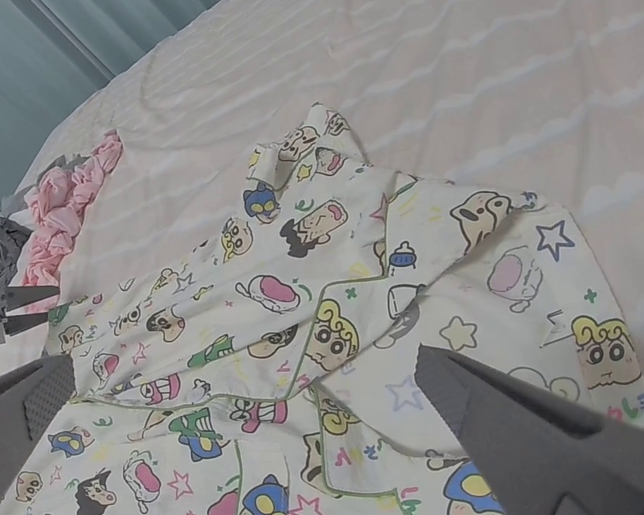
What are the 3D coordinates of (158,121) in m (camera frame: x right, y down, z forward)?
(-0.333, -0.274, 0.659)

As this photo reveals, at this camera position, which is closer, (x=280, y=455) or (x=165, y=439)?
(x=280, y=455)

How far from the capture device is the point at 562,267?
0.213 meters

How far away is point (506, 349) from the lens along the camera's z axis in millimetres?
212

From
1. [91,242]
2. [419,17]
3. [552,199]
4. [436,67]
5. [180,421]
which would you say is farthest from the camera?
[91,242]

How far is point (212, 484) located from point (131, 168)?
56.0 centimetres

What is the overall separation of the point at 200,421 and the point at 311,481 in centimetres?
9.4

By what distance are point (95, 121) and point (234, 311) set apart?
3.330 ft

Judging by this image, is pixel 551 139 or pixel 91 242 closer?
pixel 551 139

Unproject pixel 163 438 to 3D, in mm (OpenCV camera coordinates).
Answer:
(-126, 160, 284)

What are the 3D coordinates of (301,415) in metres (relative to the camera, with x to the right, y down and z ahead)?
(-0.011, 0.108, 0.249)

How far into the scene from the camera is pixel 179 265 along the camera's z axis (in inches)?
15.12

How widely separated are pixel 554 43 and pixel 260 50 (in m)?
0.494

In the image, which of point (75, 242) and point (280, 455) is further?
point (75, 242)

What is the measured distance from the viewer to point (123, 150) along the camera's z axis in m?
0.682

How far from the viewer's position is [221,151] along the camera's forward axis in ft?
1.540

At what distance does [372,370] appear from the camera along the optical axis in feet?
0.815

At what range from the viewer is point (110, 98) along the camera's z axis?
3.302 feet

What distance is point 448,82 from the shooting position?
0.337 meters

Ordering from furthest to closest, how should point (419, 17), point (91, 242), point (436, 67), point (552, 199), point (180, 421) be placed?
point (91, 242) > point (419, 17) > point (436, 67) > point (180, 421) > point (552, 199)

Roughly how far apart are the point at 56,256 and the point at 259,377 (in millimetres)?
522

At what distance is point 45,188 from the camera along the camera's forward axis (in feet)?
1.918

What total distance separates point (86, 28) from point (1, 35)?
0.471m
